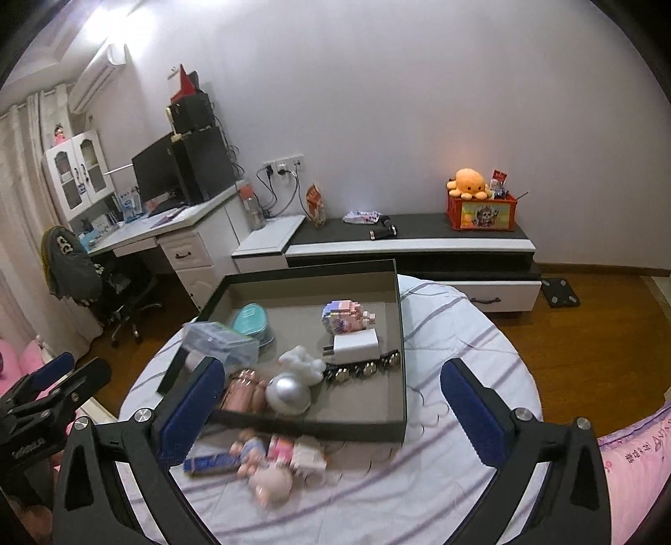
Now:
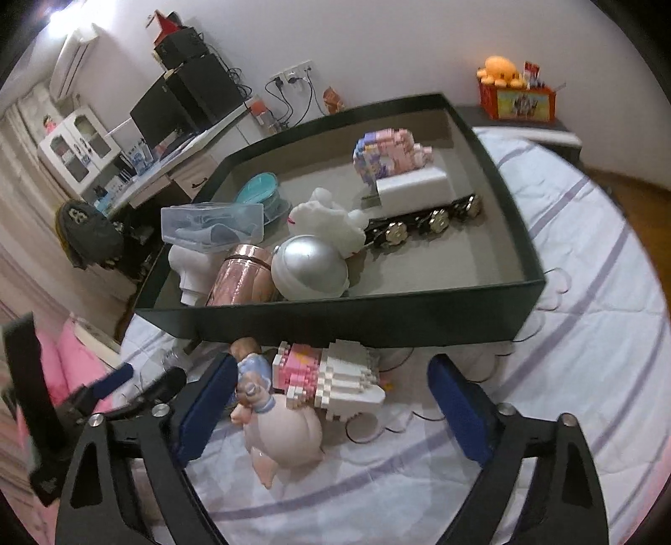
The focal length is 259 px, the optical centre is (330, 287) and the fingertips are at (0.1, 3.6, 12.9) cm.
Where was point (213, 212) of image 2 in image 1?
[224, 338]
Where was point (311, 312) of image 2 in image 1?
[289, 420]
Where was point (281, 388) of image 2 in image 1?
[273, 458]
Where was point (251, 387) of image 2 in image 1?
[257, 457]
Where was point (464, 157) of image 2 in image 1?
[397, 318]
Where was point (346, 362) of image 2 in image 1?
[307, 446]
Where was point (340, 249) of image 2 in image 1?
[307, 385]
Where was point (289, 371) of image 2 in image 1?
[278, 450]
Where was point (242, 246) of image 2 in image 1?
[245, 371]
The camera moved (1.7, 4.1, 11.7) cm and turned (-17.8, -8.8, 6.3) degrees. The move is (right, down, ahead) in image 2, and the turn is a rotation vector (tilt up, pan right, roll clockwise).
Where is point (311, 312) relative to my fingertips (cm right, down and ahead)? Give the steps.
In image 1: (289, 420)
Lens distortion: too large to triangulate
Depth ≈ 11.1 cm
Right of the camera = (x - centre x) × depth / focal length = (311 - 330) × 11.1 / 259 = -0.8 cm
Down from the camera = (y - centre y) × depth / focal length = (312 - 287) × 11.1 / 259 = 1.1 cm
Offset = (right, down, depth) - fingertips = (-0.8, 1.1, 11.1) - (0.1, 3.6, 12.9) = (-0.9, -2.5, -1.8) cm
Between the fingers? no
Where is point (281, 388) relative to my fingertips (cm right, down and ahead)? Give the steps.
In image 1: (273, 458)
Lens distortion: too large to triangulate
Depth ≈ 11.1 cm
Right of the camera ≈ -2.2 cm
Down from the camera ≈ 4.6 cm
Offset = (right, down, depth) - fingertips = (-2.2, 4.6, 11.1) - (0.1, 3.6, 12.9) = (-2.3, 1.0, -1.8) cm
Between the fingers? maybe
